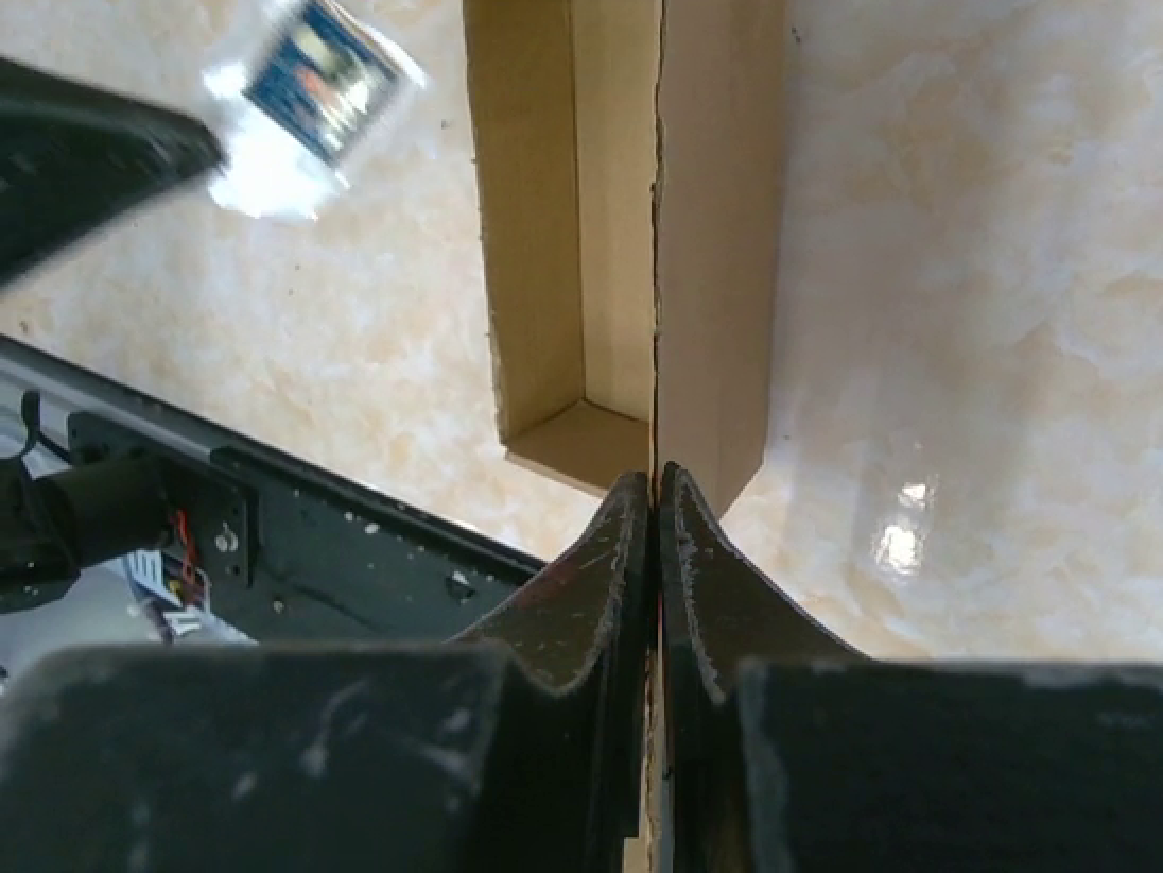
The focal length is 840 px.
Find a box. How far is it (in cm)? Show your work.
Pixel: (625, 75)
Endpoints: (478, 182), (779, 182)
Apparent size = 779 − 478 = 301 px
True size ≈ 11.1 cm
Depth = focal length × true size ÷ apparent size = 840 × 11.1 ÷ 301 = 31.0 cm
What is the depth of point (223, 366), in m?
0.502
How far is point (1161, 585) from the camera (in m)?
0.274
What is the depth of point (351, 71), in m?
0.210
